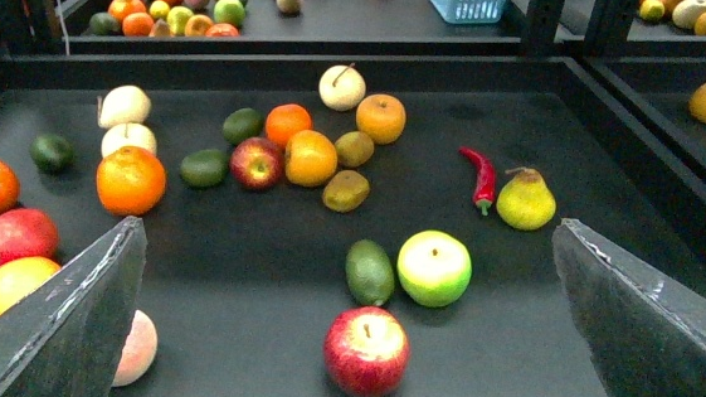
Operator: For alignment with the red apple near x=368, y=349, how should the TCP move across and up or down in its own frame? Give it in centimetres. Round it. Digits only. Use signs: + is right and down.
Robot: [5, 35]
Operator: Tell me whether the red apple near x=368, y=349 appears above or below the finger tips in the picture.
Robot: below
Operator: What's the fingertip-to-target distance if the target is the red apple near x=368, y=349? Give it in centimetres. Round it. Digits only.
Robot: 42
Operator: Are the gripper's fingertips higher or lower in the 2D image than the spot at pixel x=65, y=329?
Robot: higher
